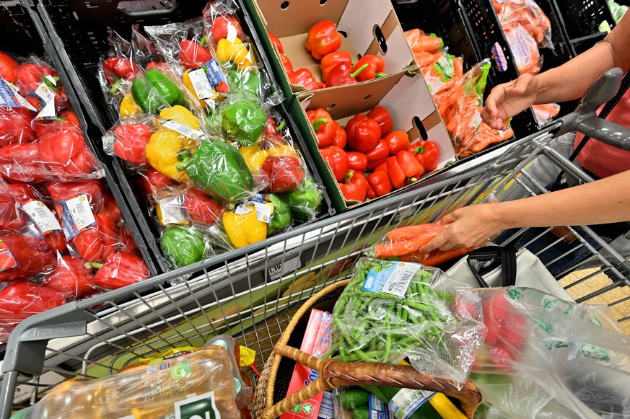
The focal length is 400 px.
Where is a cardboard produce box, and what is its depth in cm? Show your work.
Pixel: (401, 112)
Edges: (300, 130), (439, 115)
Apparent span = sqrt((439 - 300)**2 + (130 - 115)**2) = 140 px
Real span ~ 34.8 cm
Depth = focal length * real span / apparent span = 400 * 34.8 / 140 = 99.4 cm
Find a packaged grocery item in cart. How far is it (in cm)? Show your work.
Pixel: (150, 391)
Edges: (24, 412), (239, 382)
Apparent span = sqrt((239 - 24)**2 + (412 - 382)**2) = 217 px
Real span ~ 25.4 cm
Depth = focal length * real span / apparent span = 400 * 25.4 / 217 = 46.8 cm
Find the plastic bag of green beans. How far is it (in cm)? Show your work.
Pixel: (408, 319)
Edges: (337, 302), (484, 337)
Apparent span = sqrt((484 - 337)**2 + (337 - 302)**2) = 151 px
Real span ~ 21.8 cm
Depth = focal length * real span / apparent span = 400 * 21.8 / 151 = 57.7 cm
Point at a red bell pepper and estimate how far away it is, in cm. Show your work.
Pixel: (120, 270)
Edges: (94, 276), (146, 265)
Apparent span = sqrt((146 - 94)**2 + (276 - 265)**2) = 53 px
Real span ~ 9.1 cm
Depth = focal length * real span / apparent span = 400 * 9.1 / 53 = 68.7 cm
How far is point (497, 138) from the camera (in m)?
1.014
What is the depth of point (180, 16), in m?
0.924
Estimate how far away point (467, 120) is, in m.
1.027
